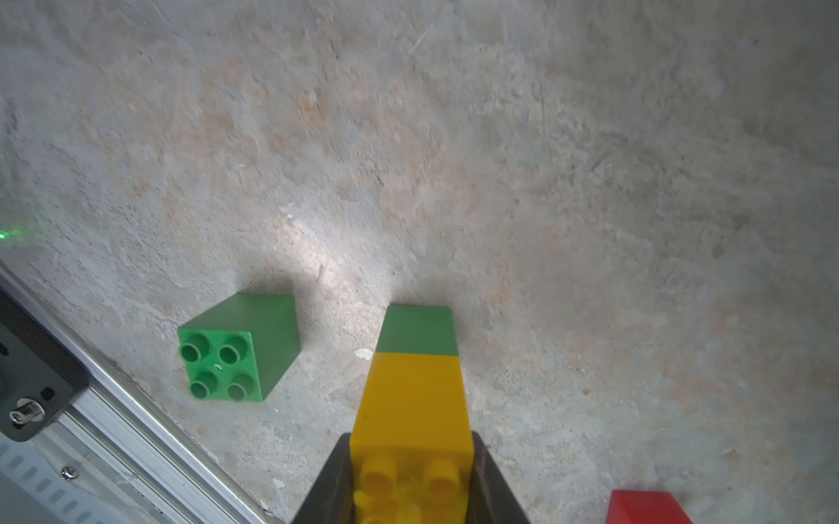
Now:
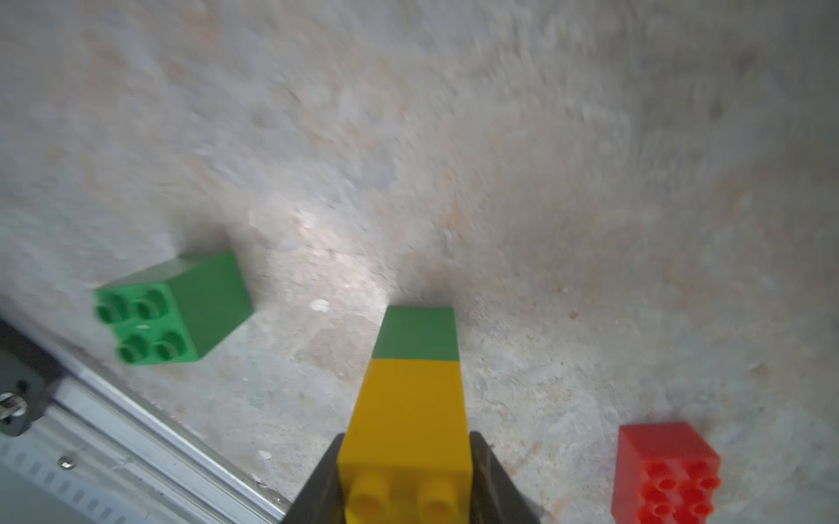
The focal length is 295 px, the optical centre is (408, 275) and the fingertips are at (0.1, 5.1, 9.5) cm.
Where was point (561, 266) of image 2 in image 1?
[582, 350]
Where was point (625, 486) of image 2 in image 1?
out of view
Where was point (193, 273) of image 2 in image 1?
[266, 318]
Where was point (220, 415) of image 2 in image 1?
[242, 441]
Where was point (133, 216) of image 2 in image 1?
[203, 252]
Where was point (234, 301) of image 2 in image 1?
[288, 342]
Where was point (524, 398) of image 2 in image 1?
[534, 456]
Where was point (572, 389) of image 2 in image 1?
[576, 453]
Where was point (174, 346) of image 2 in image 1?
[244, 387]
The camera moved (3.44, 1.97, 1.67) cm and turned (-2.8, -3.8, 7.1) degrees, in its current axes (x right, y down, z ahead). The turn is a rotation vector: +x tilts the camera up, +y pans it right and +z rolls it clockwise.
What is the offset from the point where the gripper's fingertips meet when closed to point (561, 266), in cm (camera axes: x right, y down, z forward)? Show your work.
Same point in image 1: (582, 350)
Lens distortion: small
Corrected for the turn = (582, 350) rotated by (2.8, 3.8, -7.1) degrees = (615, 314)
Shift in x = 615 - 561 = 54 px
Pixels from centre = 615 - 408 = 207 px
Depth = (focal length × move right - pixels from centre × move ahead) / shift = (295 × 3.44 - 207 × 1.67) / 54 = (1014.8 - 345.69) / 54 = 669.11 / 54 = 12.4 cm
Right of the camera = (x - centre x) × depth / focal length = (561 - 408) × 12.4 / 295 = 6.4 cm
Down from the camera = (y - centre y) × depth / focal length = (266 - 275) × 12.4 / 295 = -0.4 cm
From the fingertips = (right, down, depth) - fingertips = (6.4, -0.4, 12.4) - (0.1, 5.1, 9.5) = (6.3, -5.5, 2.9) cm
Between the fingers? no
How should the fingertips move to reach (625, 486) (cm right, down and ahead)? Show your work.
Same point in image 1: out of view, so can't triangulate
Depth ≈ 15.1 cm
Right of the camera ≈ 11.2 cm
Down from the camera ≈ 10.1 cm
From the fingertips = (right, down, depth) - fingertips = (11.2, 10.1, 15.1) - (0.1, 5.1, 9.5) = (11.1, 5.0, 5.6) cm
Between the fingers? no
